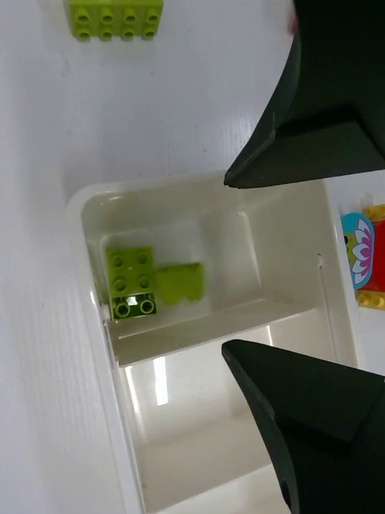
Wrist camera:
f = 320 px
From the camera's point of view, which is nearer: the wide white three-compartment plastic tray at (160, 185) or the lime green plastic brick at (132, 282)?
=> The wide white three-compartment plastic tray.
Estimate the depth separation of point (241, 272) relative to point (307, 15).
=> 8.5 inches.
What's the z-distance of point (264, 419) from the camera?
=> 3.7 inches.
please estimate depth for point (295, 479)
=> 2.5 inches.
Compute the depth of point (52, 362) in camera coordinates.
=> 8.7 inches.
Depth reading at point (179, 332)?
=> 8.4 inches.
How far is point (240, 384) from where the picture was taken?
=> 4.6 inches.
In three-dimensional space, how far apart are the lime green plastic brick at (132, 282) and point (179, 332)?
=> 1.8 inches.
